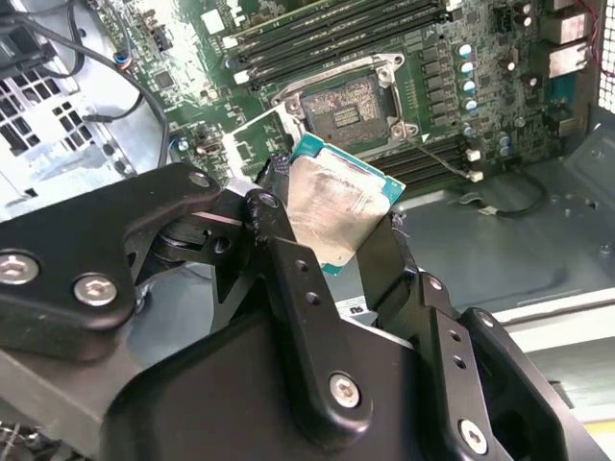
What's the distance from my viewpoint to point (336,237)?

around 15.5 cm

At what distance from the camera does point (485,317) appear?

around 11.3 cm

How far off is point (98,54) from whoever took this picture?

around 26.4 cm

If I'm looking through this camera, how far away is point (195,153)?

around 32.0 cm

